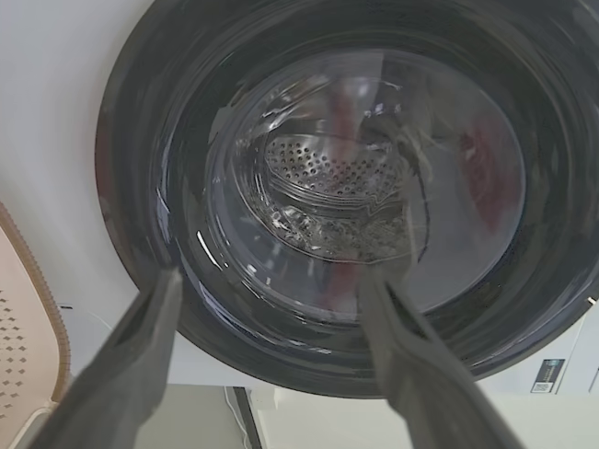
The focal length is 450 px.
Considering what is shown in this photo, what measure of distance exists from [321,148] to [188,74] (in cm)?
14.0

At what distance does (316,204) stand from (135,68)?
0.21m

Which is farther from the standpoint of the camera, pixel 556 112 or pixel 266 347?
pixel 266 347

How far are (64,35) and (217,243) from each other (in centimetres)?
22.9

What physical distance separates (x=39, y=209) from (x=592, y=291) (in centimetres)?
55.5

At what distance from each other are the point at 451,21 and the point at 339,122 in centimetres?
12.5

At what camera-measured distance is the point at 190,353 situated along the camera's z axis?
1.905ft

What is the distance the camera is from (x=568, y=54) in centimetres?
30.1

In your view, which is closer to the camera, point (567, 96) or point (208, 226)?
point (567, 96)

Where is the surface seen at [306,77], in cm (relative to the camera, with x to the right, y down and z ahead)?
(0.5, -11.8, 35.6)

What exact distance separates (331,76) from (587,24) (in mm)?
174

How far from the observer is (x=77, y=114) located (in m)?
0.39

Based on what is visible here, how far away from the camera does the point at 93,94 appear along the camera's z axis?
0.38 metres

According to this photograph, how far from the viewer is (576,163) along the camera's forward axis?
35.3cm

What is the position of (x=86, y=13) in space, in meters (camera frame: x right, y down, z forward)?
(-0.169, -0.168, 0.339)

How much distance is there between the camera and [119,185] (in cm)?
39.1

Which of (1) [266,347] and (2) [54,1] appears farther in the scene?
(1) [266,347]

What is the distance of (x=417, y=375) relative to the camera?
0.08 metres

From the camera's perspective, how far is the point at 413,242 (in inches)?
17.88

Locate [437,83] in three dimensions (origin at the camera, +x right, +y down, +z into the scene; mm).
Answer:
(107, -110, 351)

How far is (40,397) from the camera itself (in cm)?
44.9
